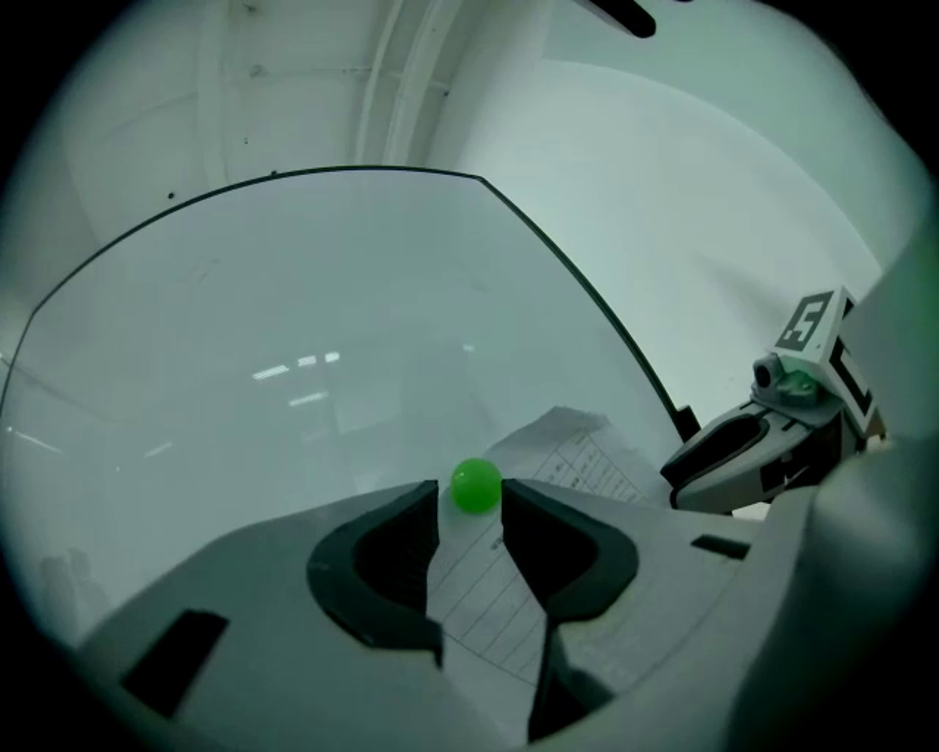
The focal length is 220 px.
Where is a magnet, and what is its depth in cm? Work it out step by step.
Location: (473, 486)
Edges: (472, 512), (478, 458)
Apparent span = √((478 - 472)² + (512 - 458)²) = 54 px
Real span ≈ 3.0 cm
Distance from the camera = focal length × real span / apparent span = 220 × 3.0 / 54 = 12.2 cm
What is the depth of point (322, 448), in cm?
10.5
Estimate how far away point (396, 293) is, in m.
0.172
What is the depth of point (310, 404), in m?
0.113
